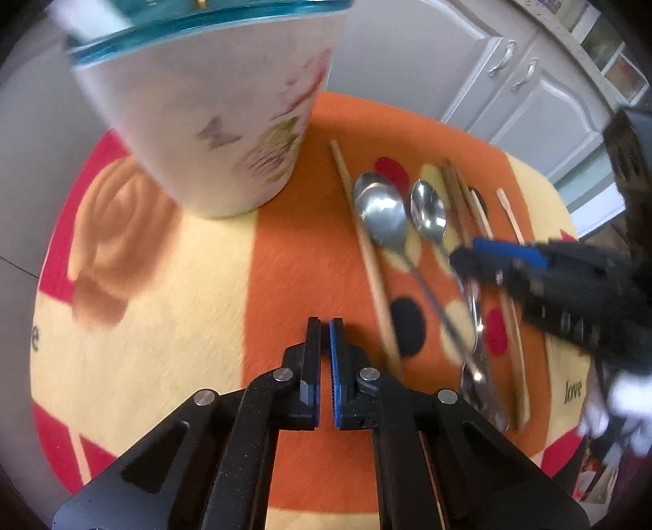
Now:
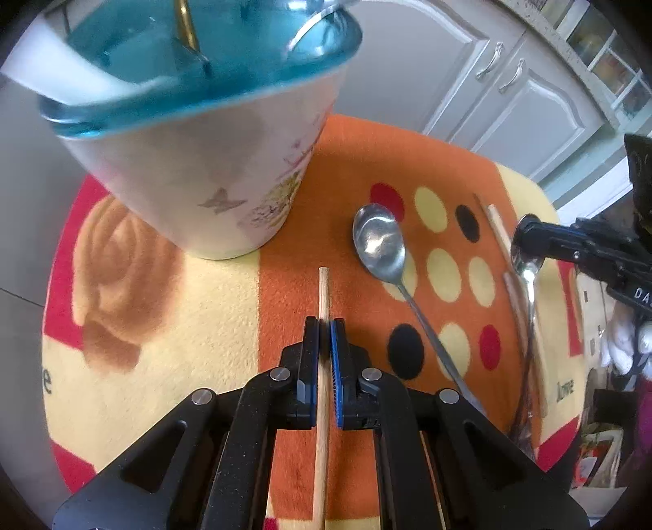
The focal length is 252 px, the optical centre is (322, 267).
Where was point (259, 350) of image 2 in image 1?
[247, 311]
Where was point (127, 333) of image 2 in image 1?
[116, 288]
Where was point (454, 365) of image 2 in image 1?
[459, 344]
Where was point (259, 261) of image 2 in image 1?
[255, 219]
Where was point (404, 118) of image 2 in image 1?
[416, 111]
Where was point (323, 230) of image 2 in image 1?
[324, 194]
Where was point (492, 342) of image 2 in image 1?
[498, 328]
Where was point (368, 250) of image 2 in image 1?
[369, 216]
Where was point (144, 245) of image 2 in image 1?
[143, 203]
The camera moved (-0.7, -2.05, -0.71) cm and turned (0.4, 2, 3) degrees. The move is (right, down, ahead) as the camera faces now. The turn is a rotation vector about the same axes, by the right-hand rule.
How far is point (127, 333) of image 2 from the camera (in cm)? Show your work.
In image 1: (116, 288)
Lens distortion: too large to triangulate
Depth by eye: about 11.5 cm
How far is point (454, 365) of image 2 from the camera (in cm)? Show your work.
In image 1: (459, 344)
Lens distortion: too large to triangulate
Depth by eye: about 14.6 cm
